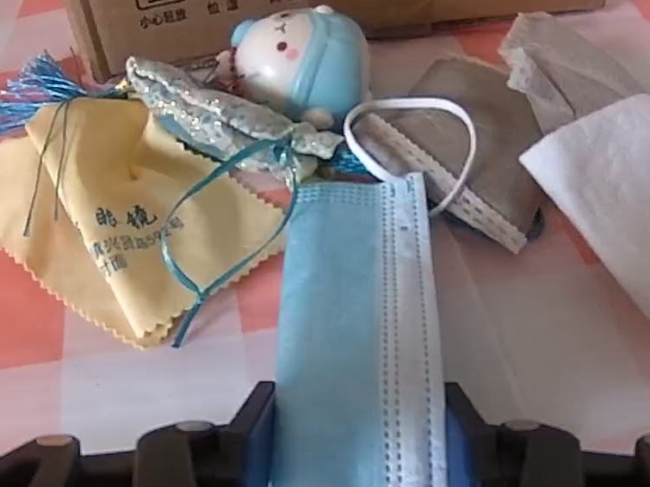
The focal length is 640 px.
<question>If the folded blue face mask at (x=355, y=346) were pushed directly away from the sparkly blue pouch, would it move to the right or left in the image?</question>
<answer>Right.</answer>
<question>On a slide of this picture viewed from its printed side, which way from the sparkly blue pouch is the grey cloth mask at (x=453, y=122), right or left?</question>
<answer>Right.</answer>
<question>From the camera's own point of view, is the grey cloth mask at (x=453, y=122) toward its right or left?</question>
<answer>Right.</answer>
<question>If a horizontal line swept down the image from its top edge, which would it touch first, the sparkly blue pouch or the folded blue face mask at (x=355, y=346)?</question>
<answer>The sparkly blue pouch.</answer>
